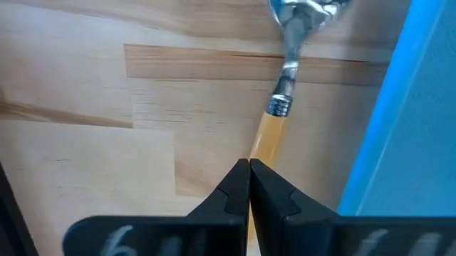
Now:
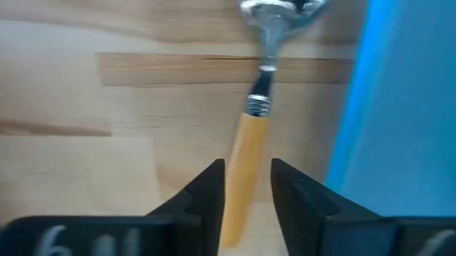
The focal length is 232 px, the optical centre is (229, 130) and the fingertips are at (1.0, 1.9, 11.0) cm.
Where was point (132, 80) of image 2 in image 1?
[156, 73]
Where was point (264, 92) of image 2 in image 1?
[286, 92]
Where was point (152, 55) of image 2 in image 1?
[179, 49]
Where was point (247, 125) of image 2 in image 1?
[267, 124]
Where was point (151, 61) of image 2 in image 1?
[177, 55]
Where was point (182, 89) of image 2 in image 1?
[205, 84]
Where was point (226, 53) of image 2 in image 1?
[251, 50]
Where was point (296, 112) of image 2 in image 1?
[317, 113]
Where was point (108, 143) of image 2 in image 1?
[129, 134]
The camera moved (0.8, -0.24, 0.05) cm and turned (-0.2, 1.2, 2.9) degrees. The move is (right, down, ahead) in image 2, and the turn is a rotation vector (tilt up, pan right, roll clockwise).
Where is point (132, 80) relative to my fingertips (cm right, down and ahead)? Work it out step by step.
In image 1: (156, 73)
Lens distortion: small
Corrected for the turn = (156, 73) rotated by (0.2, -1.2, -2.9) degrees = (148, 76)
Shift in x = 148 - 132 = 16 px
Pixels from centre = 148 - 229 = -81 px
Depth = (focal length × move right - pixels from centre × move ahead) / shift = (232 × 0.8 - (-81) × 0.05) / 16 = (185.6 - (-4.05)) / 16 = 189.65 / 16 = 11.9 cm
Right of the camera = (x - centre x) × depth / focal length = (132 - 229) × 11.9 / 232 = -5.0 cm
Down from the camera = (y - centre y) × depth / focal length = (80 - 130) × 11.9 / 232 = -2.6 cm
Offset = (right, down, depth) - fingertips = (-5.0, -2.6, 11.9) - (1.0, 1.9, 11.0) = (-6.0, -4.5, 0.9) cm
Is that point where the fingertips would close? no
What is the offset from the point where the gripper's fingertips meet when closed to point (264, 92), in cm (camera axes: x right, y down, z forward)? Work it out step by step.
In image 1: (286, 92)
Lens distortion: small
Corrected for the turn = (286, 92) rotated by (0.2, -1.2, -2.9) degrees = (279, 89)
Shift in x = 279 - 264 = 15 px
Pixels from centre = 279 - 229 = 50 px
Depth = (focal length × move right - pixels from centre × move ahead) / shift = (232 × 0.8 - 50 × 0.05) / 15 = (185.6 - 2.5) / 15 = 183.1 / 15 = 12.2 cm
Right of the camera = (x - centre x) × depth / focal length = (264 - 229) × 12.2 / 232 = 1.8 cm
Down from the camera = (y - centre y) × depth / focal length = (92 - 130) × 12.2 / 232 = -2.0 cm
Offset = (right, down, depth) - fingertips = (1.8, -2.0, 12.2) - (1.0, 1.9, 11.0) = (0.8, -3.9, 1.2) cm
Is that point where the fingertips would close? no
